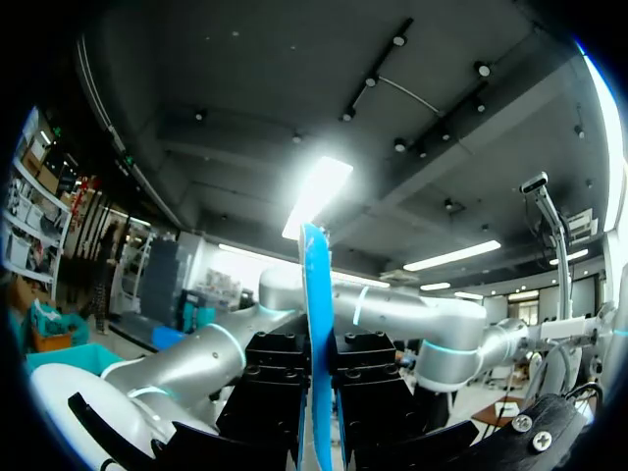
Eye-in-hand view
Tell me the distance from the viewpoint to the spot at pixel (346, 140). 204.0cm
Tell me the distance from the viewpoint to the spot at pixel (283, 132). 209.1cm
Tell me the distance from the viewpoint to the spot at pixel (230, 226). 455.3cm
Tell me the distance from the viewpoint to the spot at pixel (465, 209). 245.3cm
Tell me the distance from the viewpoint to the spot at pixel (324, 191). 197.2cm
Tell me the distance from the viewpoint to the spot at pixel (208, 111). 182.6cm
